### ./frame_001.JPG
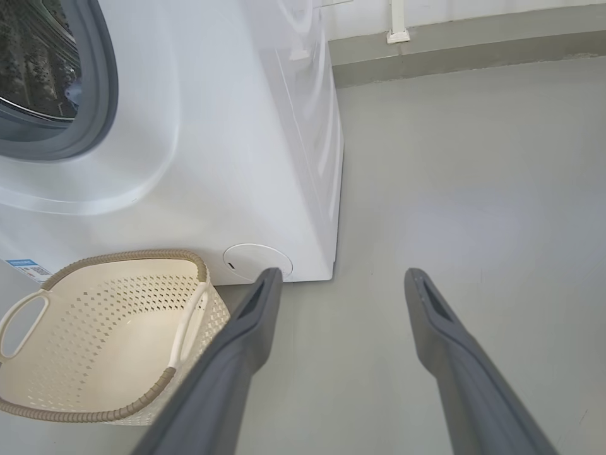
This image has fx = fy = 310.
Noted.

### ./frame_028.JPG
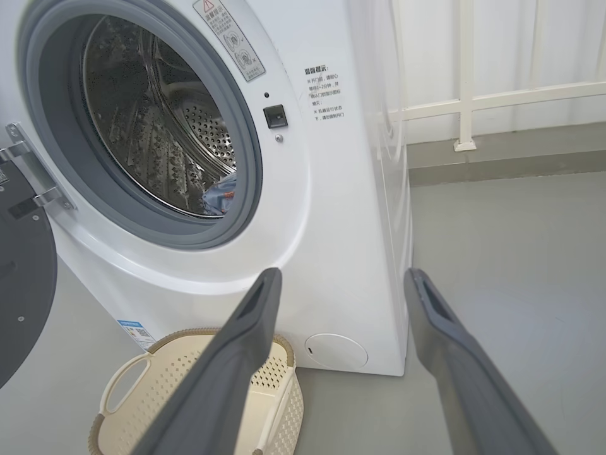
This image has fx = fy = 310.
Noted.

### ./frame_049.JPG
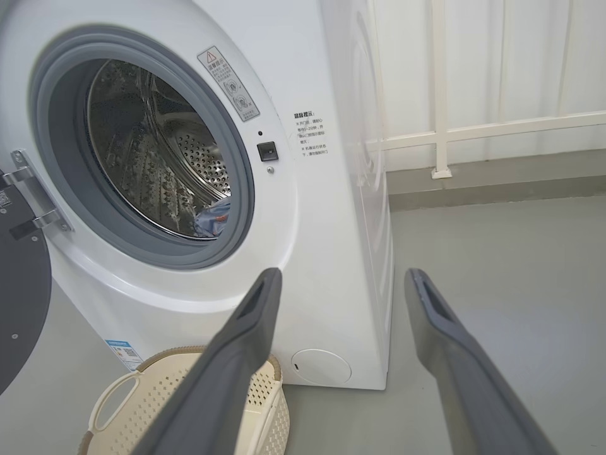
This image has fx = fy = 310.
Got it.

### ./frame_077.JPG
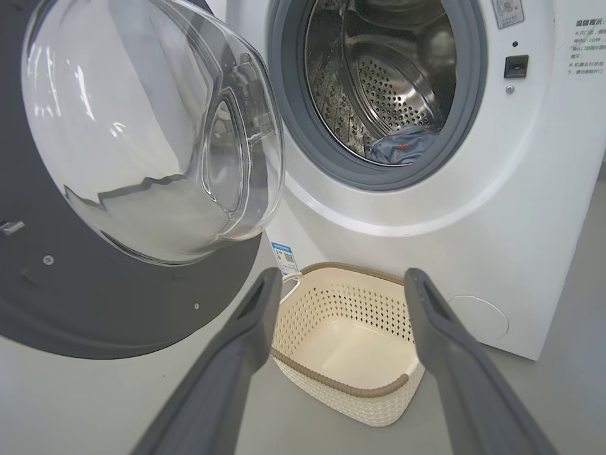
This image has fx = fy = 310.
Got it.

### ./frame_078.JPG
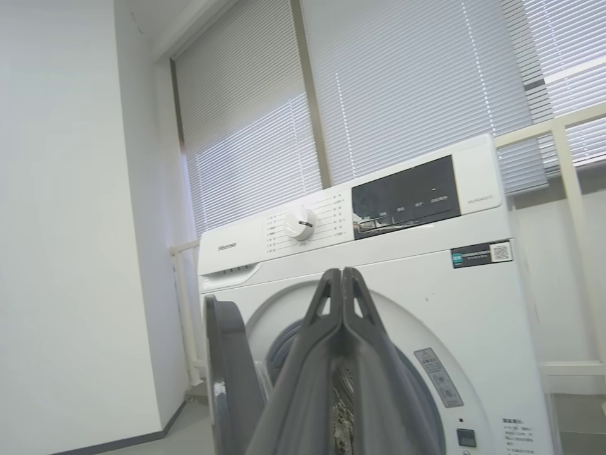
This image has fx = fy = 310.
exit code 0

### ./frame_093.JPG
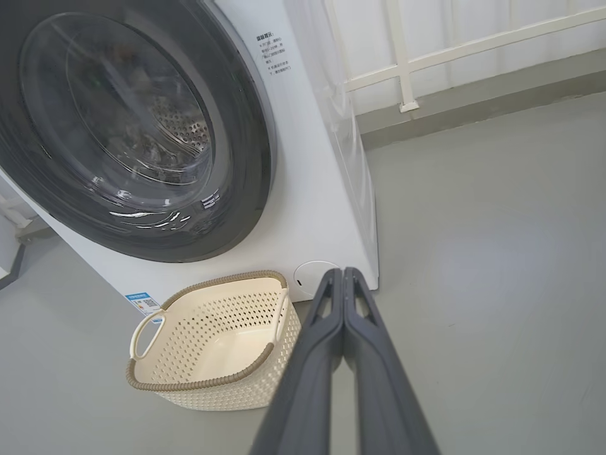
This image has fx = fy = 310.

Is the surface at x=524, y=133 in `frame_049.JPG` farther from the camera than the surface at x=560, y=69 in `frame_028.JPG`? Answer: yes
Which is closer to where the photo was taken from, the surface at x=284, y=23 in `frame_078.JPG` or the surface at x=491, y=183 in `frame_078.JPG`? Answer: surface at x=491, y=183 in `frame_078.JPG`
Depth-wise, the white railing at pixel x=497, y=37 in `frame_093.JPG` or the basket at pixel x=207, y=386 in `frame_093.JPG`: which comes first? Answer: basket
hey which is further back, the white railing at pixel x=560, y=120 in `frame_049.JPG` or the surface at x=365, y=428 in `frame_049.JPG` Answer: white railing at pixel x=560, y=120 in `frame_049.JPG`
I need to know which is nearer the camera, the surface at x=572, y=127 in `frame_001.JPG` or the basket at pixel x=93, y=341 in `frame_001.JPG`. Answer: basket at pixel x=93, y=341 in `frame_001.JPG`
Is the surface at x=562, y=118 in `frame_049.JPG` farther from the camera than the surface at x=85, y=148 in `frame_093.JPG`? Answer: yes
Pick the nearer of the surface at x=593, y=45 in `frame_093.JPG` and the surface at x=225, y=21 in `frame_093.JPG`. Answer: surface at x=225, y=21 in `frame_093.JPG`
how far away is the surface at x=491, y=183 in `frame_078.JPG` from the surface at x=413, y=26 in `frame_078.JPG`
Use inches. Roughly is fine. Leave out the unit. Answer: 45
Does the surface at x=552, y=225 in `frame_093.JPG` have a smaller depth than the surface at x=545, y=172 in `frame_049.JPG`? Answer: yes
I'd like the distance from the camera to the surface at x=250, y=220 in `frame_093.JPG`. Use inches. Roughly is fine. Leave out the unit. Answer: 18
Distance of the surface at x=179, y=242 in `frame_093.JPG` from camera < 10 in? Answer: no
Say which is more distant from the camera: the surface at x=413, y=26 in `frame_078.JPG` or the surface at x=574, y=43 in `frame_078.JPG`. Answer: surface at x=413, y=26 in `frame_078.JPG`
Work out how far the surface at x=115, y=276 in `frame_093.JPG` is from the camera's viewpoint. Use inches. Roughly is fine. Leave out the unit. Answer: 26
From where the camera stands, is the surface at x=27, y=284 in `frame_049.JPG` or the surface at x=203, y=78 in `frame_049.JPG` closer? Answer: surface at x=203, y=78 in `frame_049.JPG`
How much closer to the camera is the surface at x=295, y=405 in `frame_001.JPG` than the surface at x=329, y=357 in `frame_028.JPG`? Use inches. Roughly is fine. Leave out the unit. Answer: 4
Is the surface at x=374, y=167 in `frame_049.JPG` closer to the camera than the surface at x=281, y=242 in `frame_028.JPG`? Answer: no
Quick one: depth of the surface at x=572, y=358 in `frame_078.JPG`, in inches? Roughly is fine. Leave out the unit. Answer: 32
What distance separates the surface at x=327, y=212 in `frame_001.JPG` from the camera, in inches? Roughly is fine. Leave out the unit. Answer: 18
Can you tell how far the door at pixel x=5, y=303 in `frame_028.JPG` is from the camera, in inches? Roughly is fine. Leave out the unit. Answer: 16
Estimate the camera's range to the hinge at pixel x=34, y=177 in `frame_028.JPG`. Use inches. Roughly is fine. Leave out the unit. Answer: 17
